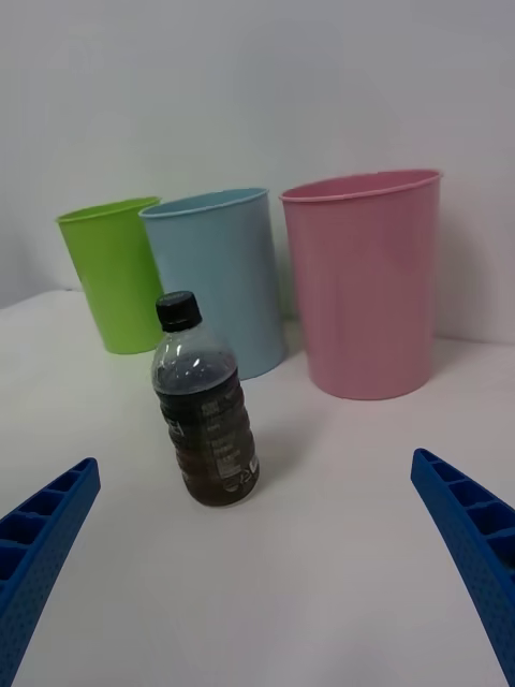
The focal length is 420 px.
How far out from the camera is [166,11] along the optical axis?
0.56m

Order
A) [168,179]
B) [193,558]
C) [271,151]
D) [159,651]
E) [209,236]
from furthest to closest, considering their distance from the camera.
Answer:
[168,179], [271,151], [209,236], [193,558], [159,651]

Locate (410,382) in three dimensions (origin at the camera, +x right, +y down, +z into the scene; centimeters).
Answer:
(17.2, 3.9, 46.2)

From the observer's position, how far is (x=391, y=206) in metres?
0.37

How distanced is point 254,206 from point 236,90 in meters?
0.20

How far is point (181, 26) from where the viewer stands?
56.0 centimetres

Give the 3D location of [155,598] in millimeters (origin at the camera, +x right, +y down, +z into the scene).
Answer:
(-70, 180, 299)

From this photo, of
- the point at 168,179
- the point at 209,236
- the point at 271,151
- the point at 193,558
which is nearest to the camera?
the point at 193,558

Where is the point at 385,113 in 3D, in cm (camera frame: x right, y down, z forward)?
(15.1, -26.7, 47.7)

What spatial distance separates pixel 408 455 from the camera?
38.3 cm

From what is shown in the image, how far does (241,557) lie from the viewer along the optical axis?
0.32m

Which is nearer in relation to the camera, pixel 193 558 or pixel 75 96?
pixel 193 558

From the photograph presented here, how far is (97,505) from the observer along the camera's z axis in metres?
0.39

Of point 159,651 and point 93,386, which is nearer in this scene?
point 159,651

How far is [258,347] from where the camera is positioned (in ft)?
1.77

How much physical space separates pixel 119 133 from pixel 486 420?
0.70 m

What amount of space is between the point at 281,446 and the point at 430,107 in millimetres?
394

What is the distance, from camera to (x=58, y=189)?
0.88m

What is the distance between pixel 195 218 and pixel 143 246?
0.614 ft

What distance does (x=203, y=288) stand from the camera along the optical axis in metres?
0.49

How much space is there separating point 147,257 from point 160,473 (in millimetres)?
336

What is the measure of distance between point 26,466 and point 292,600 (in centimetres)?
33.4

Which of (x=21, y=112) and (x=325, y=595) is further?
(x=21, y=112)
